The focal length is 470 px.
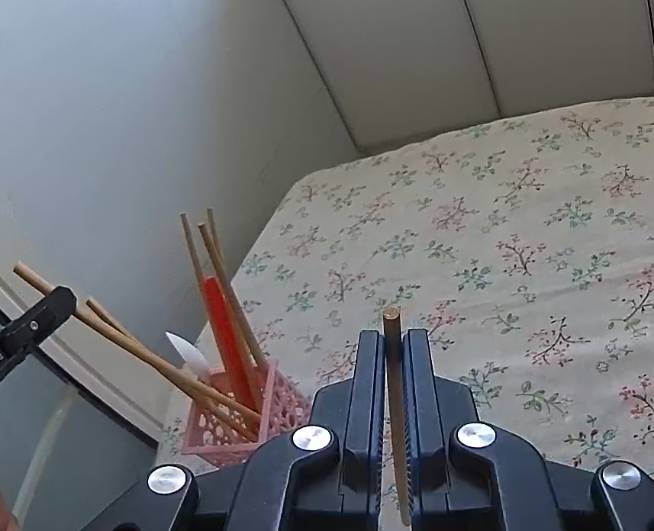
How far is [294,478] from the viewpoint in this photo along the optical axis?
0.076 metres

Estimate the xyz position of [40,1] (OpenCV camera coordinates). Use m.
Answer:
(-0.411, -0.340, 0.478)

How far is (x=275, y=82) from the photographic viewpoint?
3.113 feet

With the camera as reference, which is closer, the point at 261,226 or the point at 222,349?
the point at 222,349

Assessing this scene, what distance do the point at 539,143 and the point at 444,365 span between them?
12.60 inches

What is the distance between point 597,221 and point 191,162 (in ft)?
1.998

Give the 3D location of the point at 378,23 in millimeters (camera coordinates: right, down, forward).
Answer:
(106, -548, 959)

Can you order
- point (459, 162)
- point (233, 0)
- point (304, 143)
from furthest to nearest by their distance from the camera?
point (304, 143)
point (233, 0)
point (459, 162)

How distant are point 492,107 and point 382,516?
96.9 centimetres

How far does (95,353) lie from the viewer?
432mm

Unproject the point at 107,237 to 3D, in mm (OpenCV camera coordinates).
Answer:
(-304, -32, 596)

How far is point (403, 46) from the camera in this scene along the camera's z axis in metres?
0.984

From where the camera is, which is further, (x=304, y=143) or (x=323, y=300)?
(x=304, y=143)

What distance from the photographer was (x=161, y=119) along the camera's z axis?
686 mm

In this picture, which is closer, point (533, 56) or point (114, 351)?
point (114, 351)

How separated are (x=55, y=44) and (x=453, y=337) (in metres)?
0.617

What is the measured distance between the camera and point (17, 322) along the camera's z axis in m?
0.210

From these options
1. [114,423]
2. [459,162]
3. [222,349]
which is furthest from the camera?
[459,162]

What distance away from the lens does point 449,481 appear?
0.075 metres

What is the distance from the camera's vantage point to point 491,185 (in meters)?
0.530

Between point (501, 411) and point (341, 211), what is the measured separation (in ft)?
1.217

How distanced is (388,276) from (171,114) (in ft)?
1.489

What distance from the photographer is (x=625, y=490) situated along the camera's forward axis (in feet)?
0.196
